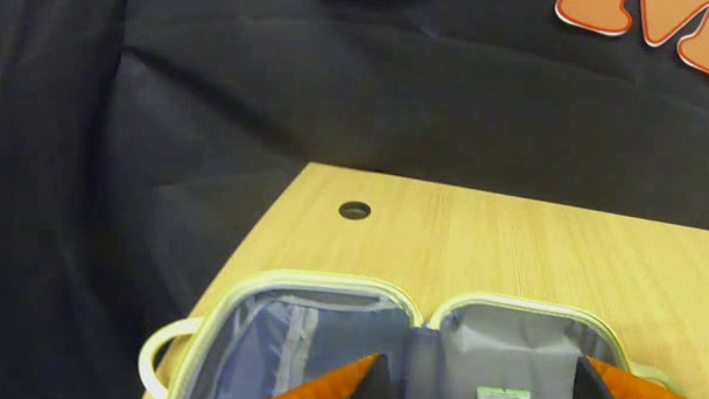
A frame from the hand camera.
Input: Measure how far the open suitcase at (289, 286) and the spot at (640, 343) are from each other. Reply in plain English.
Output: ~0.497 m
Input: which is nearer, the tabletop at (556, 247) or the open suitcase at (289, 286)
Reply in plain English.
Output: I'd say the open suitcase.
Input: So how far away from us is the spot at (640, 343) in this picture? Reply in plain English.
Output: It's 0.382 m away.
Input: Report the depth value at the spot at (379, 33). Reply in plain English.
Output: It's about 0.558 m away.
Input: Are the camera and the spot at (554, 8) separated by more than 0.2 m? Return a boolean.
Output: True
